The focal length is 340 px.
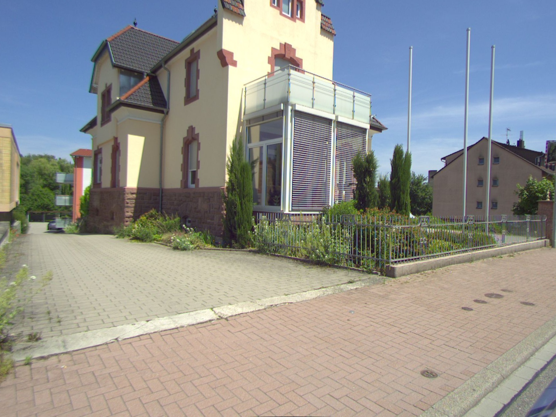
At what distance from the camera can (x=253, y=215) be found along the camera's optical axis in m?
11.8

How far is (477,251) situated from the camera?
8766 millimetres

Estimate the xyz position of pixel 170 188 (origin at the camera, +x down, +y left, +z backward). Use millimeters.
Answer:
(-912, 5138, -16749)

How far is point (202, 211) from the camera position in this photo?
14.1 m

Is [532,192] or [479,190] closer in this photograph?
[532,192]

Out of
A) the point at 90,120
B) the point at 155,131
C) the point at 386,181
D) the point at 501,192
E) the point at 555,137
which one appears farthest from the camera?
the point at 501,192

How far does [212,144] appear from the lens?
1359 cm

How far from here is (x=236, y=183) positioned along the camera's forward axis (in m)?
11.5

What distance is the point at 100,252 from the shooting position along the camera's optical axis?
1040 cm

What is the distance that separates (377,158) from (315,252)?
3.65 meters

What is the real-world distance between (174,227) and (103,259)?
5.11 metres

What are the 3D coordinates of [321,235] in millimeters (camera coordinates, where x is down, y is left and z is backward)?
(603, -1037, -8098)

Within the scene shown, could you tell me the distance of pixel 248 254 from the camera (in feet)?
32.2

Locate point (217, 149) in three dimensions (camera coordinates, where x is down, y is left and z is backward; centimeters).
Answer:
(-215, 231, -1324)

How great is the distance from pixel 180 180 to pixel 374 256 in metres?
10.9

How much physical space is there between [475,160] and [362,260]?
44.4 metres

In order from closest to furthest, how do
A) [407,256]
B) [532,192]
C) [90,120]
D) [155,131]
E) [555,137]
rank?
1. [407,256]
2. [555,137]
3. [155,131]
4. [532,192]
5. [90,120]

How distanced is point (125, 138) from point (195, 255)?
10.2 meters

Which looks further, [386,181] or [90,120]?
[90,120]

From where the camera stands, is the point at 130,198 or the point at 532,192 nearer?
the point at 130,198

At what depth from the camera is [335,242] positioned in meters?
8.20

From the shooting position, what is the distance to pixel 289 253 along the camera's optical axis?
9312 mm

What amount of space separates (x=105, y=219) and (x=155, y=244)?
8868 millimetres
